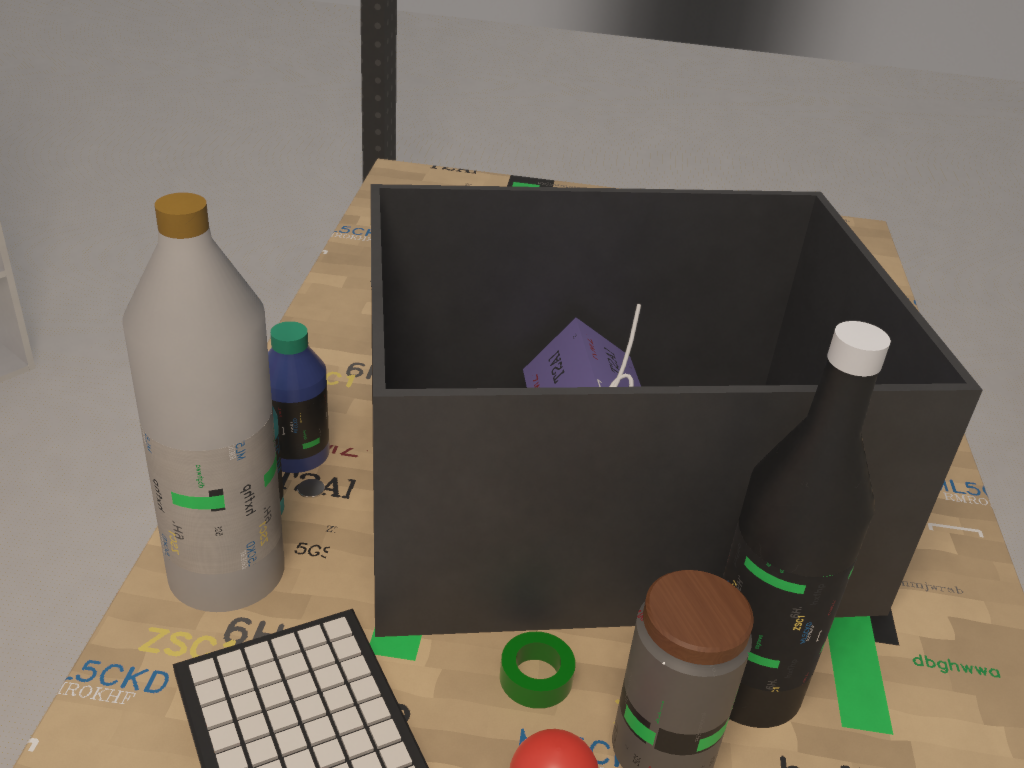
**Question:** The surface at <510, 67> — depth? Report lengths in cm.
**Answer:** 447.8 centimeters.

**Question:** Estimate depth: the coin @ <311, 488>. Report lengths in cm.
**Answer:** 87.6 centimeters.

**Question:** How far into the scene is the bottle @ <205, 414>, counting from the camera? Report lengths in cm.
**Answer:** 65.6 centimeters.

